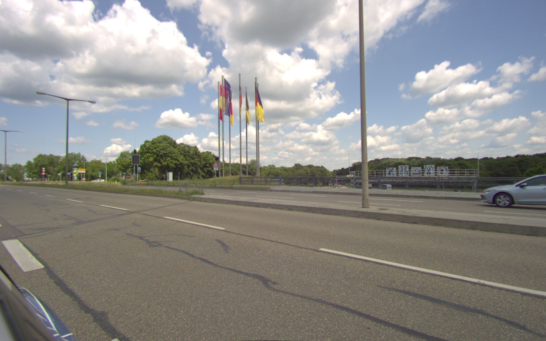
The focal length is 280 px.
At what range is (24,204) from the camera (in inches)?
587

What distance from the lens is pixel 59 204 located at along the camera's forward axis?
14793 mm

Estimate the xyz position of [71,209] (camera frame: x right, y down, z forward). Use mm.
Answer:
(-8305, 1641, 11948)

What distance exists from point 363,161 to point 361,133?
90 centimetres

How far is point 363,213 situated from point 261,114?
50237 mm

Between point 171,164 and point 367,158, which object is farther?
point 171,164

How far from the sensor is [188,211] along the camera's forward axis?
10.1m

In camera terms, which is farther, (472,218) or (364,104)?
(364,104)

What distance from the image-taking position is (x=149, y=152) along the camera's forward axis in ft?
230

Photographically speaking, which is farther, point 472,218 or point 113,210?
point 113,210

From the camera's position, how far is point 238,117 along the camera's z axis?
52000 millimetres

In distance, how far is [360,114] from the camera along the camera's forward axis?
907 cm

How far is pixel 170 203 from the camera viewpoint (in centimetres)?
1287

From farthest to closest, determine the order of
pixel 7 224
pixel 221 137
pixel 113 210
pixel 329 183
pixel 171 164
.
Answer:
pixel 171 164
pixel 221 137
pixel 329 183
pixel 113 210
pixel 7 224

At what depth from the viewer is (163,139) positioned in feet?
243

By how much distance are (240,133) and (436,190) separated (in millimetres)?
36204

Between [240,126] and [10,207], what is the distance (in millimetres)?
39996

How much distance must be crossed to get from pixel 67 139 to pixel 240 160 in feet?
86.5

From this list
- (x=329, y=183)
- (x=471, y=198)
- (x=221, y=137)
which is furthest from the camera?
(x=221, y=137)

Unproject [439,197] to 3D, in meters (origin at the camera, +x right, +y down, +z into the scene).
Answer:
(10.58, 1.65, 17.60)

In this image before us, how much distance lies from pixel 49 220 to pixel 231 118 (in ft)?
170

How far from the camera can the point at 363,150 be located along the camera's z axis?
9067 millimetres

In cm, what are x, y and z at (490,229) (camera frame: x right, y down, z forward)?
(484, 127, 620)
